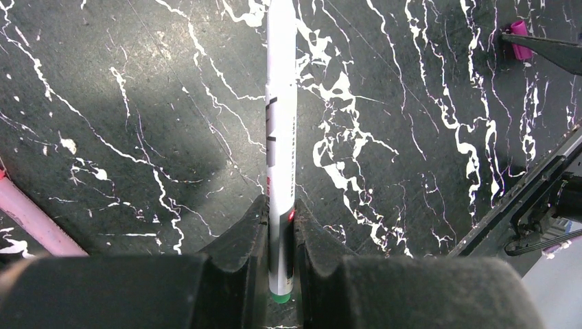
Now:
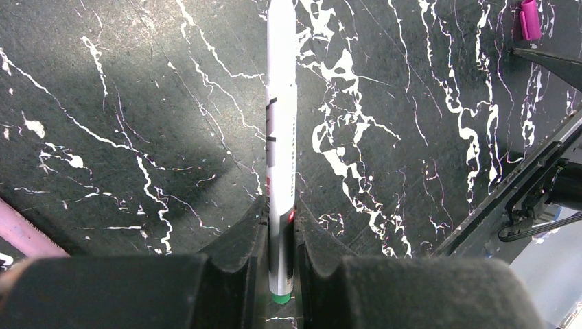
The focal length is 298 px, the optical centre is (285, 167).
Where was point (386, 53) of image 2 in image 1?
[381, 75]
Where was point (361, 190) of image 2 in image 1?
[361, 203]
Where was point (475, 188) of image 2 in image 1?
[478, 202]
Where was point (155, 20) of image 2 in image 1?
[172, 52]
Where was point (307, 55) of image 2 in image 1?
[307, 78]
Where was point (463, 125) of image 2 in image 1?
[461, 140]
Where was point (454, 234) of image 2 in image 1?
[459, 248]
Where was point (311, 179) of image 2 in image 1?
[313, 192]
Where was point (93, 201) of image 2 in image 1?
[114, 210]
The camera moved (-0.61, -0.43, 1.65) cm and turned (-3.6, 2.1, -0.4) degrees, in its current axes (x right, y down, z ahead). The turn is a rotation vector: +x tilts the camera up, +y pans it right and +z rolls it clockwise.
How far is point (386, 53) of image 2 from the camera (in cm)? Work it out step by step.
Match in image 1: (381, 75)
Lens distortion: small
Without the rotation = (381, 75) rotated by (3.6, -2.1, 0.4) degrees = (372, 56)
Shift in x = 372 - 386 = -14 px
Pixels from centre = 372 - 285 = 87 px
Depth = (focal length * move right - pixels from centre * move ahead) / shift = (298 * (-0.61) - 87 * 1.65) / (-14) = (-181.78 - 143.55) / (-14) = -325.33 / (-14) = 23.2 cm
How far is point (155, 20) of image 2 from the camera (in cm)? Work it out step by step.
Match in image 1: (172, 52)
Lens distortion: small
Without the rotation = (172, 52) rotated by (3.6, -2.1, 0.4) degrees = (157, 27)
Shift in y = 27 - 20 = 7 px, too small to triangulate
Depth by eye ~ 14.9 cm
